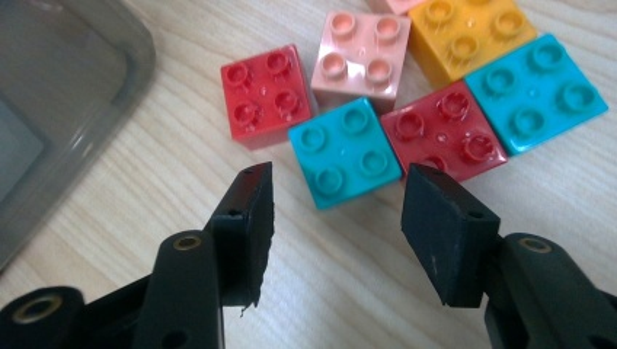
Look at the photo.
I need the actual distance from the point at (504, 198) to the point at (598, 186), not the on-screen one. Report lengths in cm. Reply in plain English.
The 3D distance between the point at (504, 198) and the point at (598, 186) comes to 3.1 centimeters.
How long would a straight line from the point at (333, 96) to the red brick near (268, 93) be, in cm? Reply in plain English.
The estimated distance from the red brick near (268, 93) to the point at (333, 96) is 2.5 centimeters.
Estimate the depth separation of the point at (66, 269) relative to the teal brick near (344, 153). Report lengths in cm. Reply in plain English.
Relative to the camera, the point at (66, 269) is deeper than the teal brick near (344, 153) by 3.5 centimeters.
Estimate depth: the red brick near (268, 93). Report lengths in cm. Reply in plain English.
Looking through the camera, the red brick near (268, 93) is about 12.0 centimeters away.
Checking: how far is the point at (66, 269) from the teal brick near (344, 153), in cm? Reply in plain English.
A string stretched from the point at (66, 269) to the teal brick near (344, 153) would measure 14.0 centimeters.
Depth reading at the point at (333, 96), in cm? Reply in plain English.
The depth of the point at (333, 96) is 11.8 centimeters.
